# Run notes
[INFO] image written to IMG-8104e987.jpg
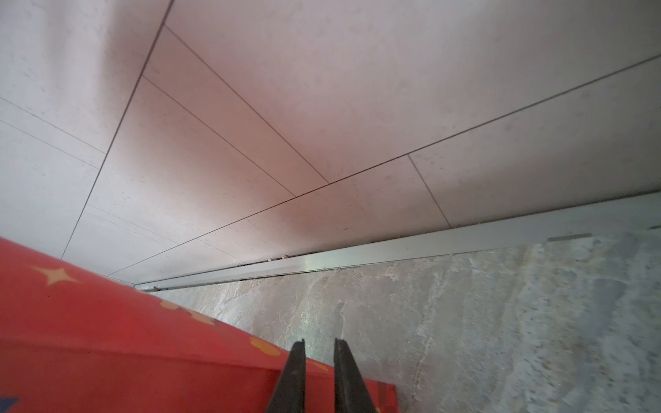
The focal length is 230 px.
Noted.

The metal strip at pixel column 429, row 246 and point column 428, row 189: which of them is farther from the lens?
the metal strip at pixel column 429, row 246
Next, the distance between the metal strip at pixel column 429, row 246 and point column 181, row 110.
19.3 cm
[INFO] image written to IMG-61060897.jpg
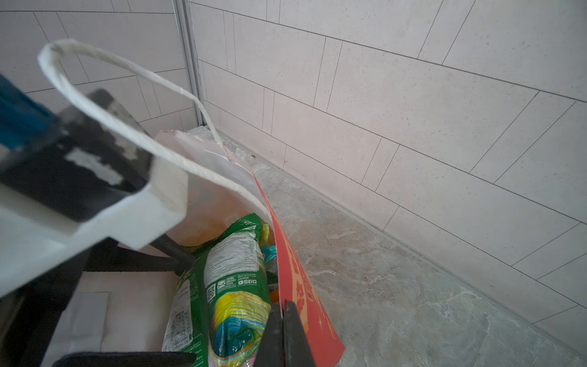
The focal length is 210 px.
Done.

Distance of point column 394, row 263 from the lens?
45.0 cm
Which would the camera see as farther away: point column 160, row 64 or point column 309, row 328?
point column 160, row 64
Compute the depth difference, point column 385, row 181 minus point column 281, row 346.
40.0 cm
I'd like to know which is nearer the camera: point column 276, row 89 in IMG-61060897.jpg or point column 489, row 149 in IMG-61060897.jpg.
point column 489, row 149 in IMG-61060897.jpg
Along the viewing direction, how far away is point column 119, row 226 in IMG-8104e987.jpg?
32.9 cm
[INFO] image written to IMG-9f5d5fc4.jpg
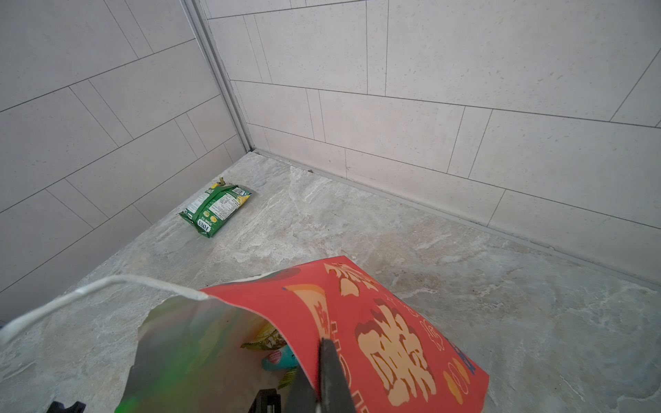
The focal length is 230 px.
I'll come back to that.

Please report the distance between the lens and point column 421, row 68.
36.9 cm
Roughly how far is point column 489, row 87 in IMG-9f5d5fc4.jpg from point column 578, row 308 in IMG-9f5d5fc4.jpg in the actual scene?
32.4 cm
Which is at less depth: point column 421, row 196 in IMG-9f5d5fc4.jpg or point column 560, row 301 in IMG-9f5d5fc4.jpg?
point column 560, row 301 in IMG-9f5d5fc4.jpg
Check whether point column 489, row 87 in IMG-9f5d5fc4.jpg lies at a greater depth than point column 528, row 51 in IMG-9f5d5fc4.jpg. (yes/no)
yes
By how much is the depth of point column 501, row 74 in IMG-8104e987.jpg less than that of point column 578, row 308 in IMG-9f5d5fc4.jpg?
23.9 cm
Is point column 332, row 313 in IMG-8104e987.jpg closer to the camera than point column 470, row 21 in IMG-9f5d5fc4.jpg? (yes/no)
yes
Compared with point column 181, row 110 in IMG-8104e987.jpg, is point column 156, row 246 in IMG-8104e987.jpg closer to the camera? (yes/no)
no
